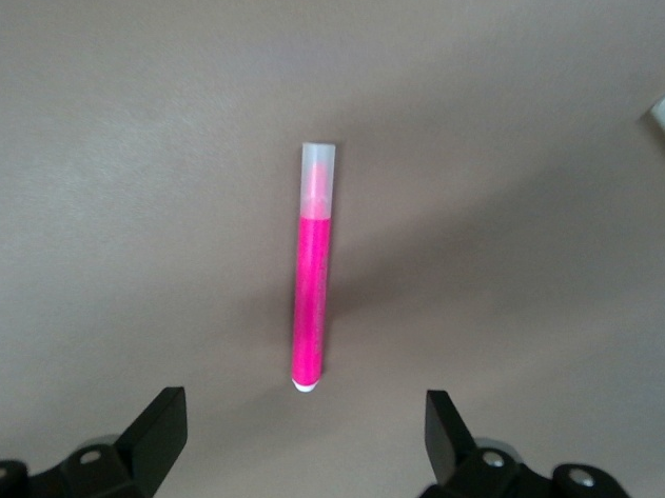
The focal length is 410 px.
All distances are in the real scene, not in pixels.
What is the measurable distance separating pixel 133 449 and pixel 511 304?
0.628ft

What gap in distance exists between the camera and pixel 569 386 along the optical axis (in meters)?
0.24

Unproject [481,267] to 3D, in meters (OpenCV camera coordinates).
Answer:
(0.079, 0.010, 0.217)

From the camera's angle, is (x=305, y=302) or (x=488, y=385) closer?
(x=305, y=302)

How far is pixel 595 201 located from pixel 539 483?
16.1 cm

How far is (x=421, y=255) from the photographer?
0.701 ft

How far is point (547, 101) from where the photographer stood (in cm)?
19.4

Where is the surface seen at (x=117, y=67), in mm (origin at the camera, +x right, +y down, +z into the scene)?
(-98, -83, 186)

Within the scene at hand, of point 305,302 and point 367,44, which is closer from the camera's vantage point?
point 367,44

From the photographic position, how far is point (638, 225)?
8.37 inches

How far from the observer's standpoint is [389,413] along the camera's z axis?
0.786ft

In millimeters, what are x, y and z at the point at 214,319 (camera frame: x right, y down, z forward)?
(-64, 38, 220)

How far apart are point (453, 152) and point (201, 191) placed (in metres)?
0.12

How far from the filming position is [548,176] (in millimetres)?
204

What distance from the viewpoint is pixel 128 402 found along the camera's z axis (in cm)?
23.3

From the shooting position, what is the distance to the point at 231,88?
18.9 centimetres

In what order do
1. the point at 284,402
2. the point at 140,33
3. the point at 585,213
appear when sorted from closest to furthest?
1. the point at 140,33
2. the point at 585,213
3. the point at 284,402

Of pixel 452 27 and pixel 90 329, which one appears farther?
pixel 90 329

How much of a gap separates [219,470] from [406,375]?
128 millimetres

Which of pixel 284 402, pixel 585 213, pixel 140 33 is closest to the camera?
pixel 140 33

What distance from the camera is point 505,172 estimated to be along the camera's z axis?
0.20m

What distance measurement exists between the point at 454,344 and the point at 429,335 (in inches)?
0.64

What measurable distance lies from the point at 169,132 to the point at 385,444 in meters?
0.21
